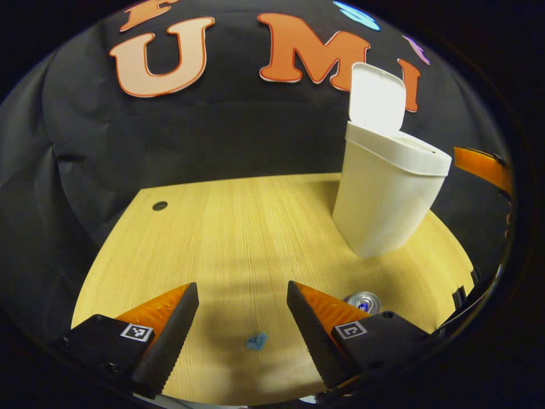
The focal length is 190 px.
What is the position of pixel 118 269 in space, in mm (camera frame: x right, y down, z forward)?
(-291, 146, 236)

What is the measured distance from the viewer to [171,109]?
36.5 centimetres

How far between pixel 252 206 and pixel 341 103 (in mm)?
452

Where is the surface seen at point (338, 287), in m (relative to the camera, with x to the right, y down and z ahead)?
(0.117, 0.154, 0.262)

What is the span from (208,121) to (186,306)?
476mm

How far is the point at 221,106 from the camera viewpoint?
39.5cm

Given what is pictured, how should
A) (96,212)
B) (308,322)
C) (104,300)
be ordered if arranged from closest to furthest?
(308,322)
(104,300)
(96,212)

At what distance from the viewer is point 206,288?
0.242m

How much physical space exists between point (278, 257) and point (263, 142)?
1.195ft

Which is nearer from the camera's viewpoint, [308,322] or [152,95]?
[308,322]

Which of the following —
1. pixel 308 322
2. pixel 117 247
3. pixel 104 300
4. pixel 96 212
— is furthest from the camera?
pixel 96 212

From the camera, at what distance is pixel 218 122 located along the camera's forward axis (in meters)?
0.428

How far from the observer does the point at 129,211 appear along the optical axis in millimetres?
396

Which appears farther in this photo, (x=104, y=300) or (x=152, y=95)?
(x=152, y=95)

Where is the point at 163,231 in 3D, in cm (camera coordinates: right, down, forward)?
(-23.9, 6.8, 34.4)

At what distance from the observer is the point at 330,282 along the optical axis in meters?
0.270

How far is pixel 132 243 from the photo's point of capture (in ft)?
0.981

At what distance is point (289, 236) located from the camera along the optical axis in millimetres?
354

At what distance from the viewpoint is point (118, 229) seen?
0.332m

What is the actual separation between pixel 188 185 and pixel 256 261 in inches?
14.70

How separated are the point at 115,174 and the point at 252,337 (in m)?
0.637

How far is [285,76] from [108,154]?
588 mm
